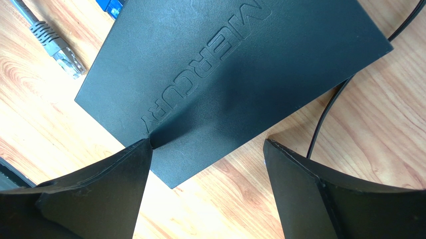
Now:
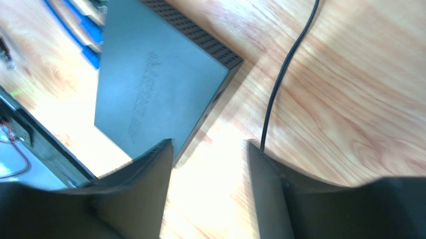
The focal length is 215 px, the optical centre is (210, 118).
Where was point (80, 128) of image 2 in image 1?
[38, 143]
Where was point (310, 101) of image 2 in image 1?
[372, 145]
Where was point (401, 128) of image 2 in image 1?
out of view
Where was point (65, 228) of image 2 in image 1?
on the gripper
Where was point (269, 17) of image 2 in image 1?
hidden
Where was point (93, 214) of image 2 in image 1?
on the gripper
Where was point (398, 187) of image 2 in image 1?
on the gripper
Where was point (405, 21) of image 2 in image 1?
out of view
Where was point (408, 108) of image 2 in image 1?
out of view
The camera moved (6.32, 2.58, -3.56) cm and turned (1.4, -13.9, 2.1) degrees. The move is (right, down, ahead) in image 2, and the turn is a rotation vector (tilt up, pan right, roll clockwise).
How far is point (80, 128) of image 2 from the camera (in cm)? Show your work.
Same point in image 1: (38, 143)
Lens distortion: small
Corrected for the turn = (38, 143) rotated by (-1.4, 13.9, -2.1) degrees = (111, 149)
Disparity in x = 111 - 80 = 31 px
Pixels from centre = 111 - 210 = -99 px
Depth = (focal length * move right - pixels from centre * move ahead) / disparity = (215 * 6.32 - (-99) * (-3.56)) / 31 = (1358.8 - 352.44) / 31 = 1006.36 / 31 = 32.5 cm
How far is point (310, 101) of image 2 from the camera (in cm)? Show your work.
Same point in image 1: (372, 145)
Lens distortion: small
Corrected for the turn = (372, 145) rotated by (-1.4, 13.9, -2.1) degrees = (477, 150)
Disparity in x = 477 - 310 = 167 px
Pixels from centre = 477 - 210 = 267 px
Depth = (focal length * move right - pixels from centre * move ahead) / disparity = (215 * 6.32 - 267 * (-3.56)) / 167 = (1358.8 - (-950.52)) / 167 = 2309.32 / 167 = 13.8 cm
